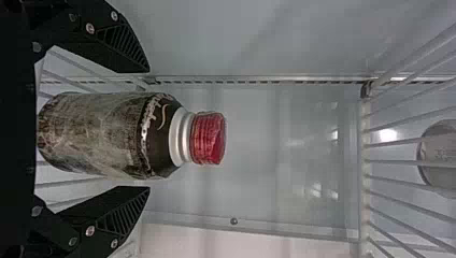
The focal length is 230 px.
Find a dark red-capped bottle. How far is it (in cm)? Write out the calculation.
Position in the image: (101, 133)
Edge pixels: (131, 91), (131, 180)
Apparent size = 180 - 91 = 89 px
True size: about 6.2 cm
Distance from the camera = focal length * true size / apparent size = 230 * 6.2 / 89 = 16.0 cm
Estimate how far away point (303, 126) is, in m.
0.304
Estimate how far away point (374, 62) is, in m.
0.225
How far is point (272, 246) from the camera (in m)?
0.282
